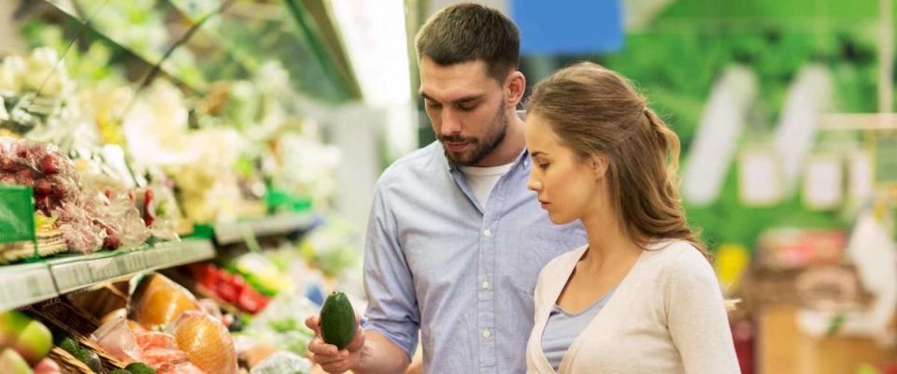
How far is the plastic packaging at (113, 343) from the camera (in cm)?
243.9
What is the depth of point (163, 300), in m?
3.008
